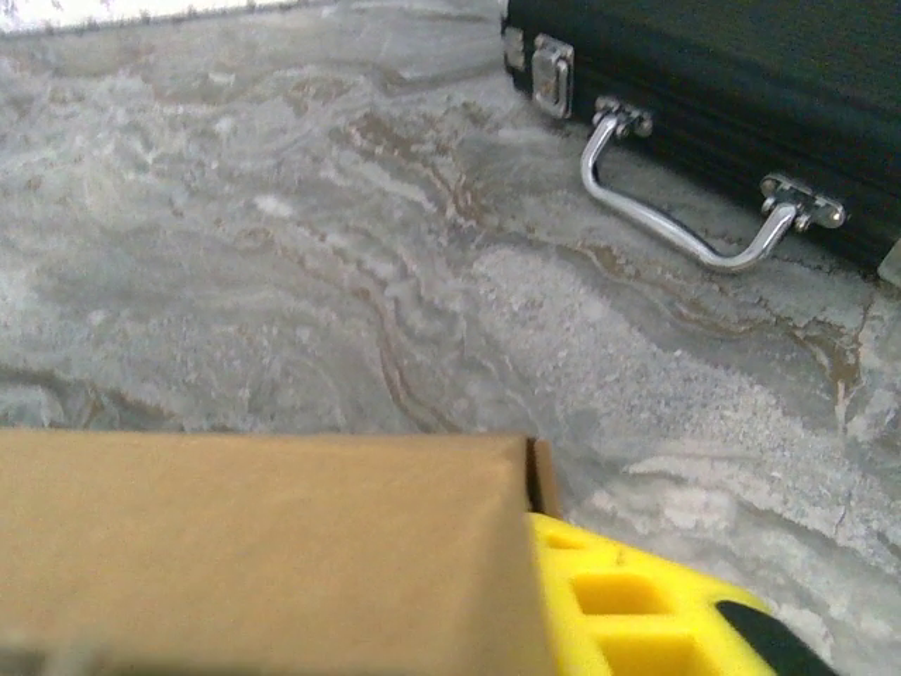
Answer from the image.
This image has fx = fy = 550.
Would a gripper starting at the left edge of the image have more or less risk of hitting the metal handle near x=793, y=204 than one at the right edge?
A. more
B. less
B. less

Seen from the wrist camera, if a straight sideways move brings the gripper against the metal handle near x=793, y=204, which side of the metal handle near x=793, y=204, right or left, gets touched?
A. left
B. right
A. left

